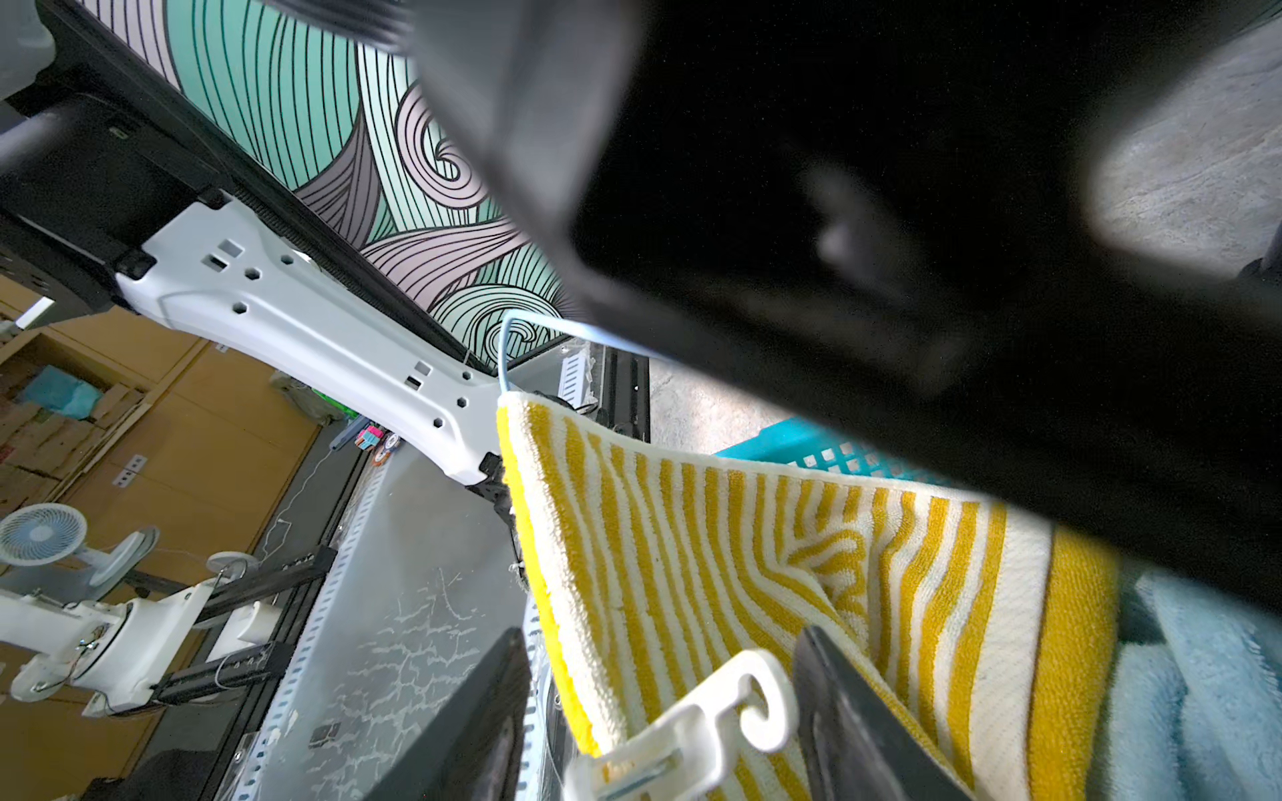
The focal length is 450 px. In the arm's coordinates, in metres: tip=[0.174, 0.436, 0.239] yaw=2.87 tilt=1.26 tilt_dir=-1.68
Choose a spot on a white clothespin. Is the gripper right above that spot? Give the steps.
White clothespin: pixel (683, 755)
Spot straight below the gripper: (844, 778)
Gap right in the image ≈ 0.007 m (measured in the arm's xy plane; from this camera angle, the point appears left of the landing spot)
Gap up in the image ≈ -0.018 m (measured in the arm's xy plane; from this camera angle, the point appears above the landing spot)
Image right, in the arm's axes = (cos(yaw), sin(yaw)) = (cos(2.87), sin(2.87)) = (-0.963, 0.268)
Image up, in the arm's axes = (-sin(yaw), cos(yaw)) = (-0.268, -0.963)
Move = gap right · image right + gap up · image up = 0.007 · (-0.963, 0.268) + (-0.018) · (-0.268, -0.963) = (-0.002, 0.019) m
Goal = tip + move = (0.174, 0.436) + (-0.002, 0.019) = (0.172, 0.455) m
Length of the move = √((-0.002)² + 0.019²) = 0.019 m
Lined up (within 0.02 m)? 0.019 < 0.02, so yes
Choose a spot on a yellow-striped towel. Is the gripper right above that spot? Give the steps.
Yellow-striped towel: pixel (910, 574)
Spot straight below the gripper: (844, 778)
Gap right in the image ≈ 0.061 m
Gap up in the image ≈ 0.062 m
Image right, in the arm's axes = (cos(yaw), sin(yaw)) = (cos(2.87), sin(2.87)) = (-0.963, 0.268)
Image up, in the arm's axes = (-sin(yaw), cos(yaw)) = (-0.268, -0.963)
Move = gap right · image right + gap up · image up = 0.061 · (-0.963, 0.268) + 0.062 · (-0.268, -0.963) = (-0.075, -0.043) m
Goal = tip + move = (0.174, 0.436) + (-0.075, -0.043) = (0.099, 0.393) m
Length of the move = √((-0.075)² + (-0.043)²) = 0.086 m
Lined up (within 0.02 m)? 0.086 ≥ 0.02, so no
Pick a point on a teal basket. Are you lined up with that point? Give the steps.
Teal basket: pixel (794, 440)
Spot straight below the gripper: (844, 778)
Gap right in the image ≈ 0.026 m (measured in the arm's xy plane; from this camera angle, the point appears left of the landing spot)
Gap up in the image ≈ 0.134 m
Image right, in the arm's axes = (cos(yaw), sin(yaw)) = (cos(2.87), sin(2.87)) = (-0.963, 0.268)
Image up, in the arm's axes = (-sin(yaw), cos(yaw)) = (-0.268, -0.963)
Move = gap right · image right + gap up · image up = 0.026 · (-0.963, 0.268) + 0.134 · (-0.268, -0.963) = (-0.061, -0.122) m
Goal = tip + move = (0.174, 0.436) + (-0.061, -0.122) = (0.113, 0.314) m
Length of the move = √((-0.061)² + (-0.122)²) = 0.136 m
Lined up (within 0.02 m)? 0.136 ≥ 0.02, so no
